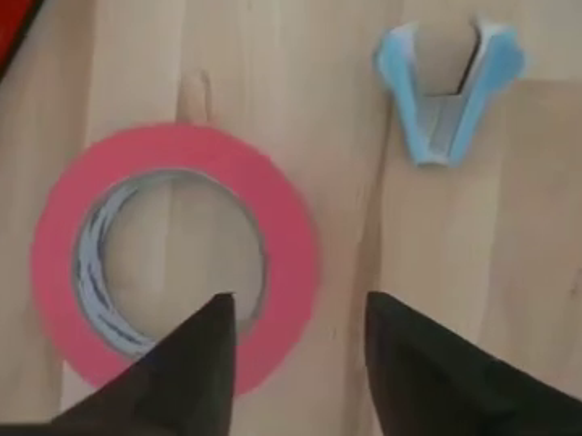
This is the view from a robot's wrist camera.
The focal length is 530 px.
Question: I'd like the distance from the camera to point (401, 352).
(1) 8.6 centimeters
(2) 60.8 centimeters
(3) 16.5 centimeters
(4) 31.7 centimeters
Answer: 1

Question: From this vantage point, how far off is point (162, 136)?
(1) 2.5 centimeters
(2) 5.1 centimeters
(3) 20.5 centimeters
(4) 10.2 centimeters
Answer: 3

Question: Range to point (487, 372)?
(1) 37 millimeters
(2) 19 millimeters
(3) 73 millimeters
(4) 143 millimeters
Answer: 3

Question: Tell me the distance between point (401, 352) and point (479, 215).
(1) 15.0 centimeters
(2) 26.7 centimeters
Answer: 1

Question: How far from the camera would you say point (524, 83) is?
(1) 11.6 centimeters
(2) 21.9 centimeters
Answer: 2

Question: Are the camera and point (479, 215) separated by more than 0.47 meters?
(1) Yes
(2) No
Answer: 2

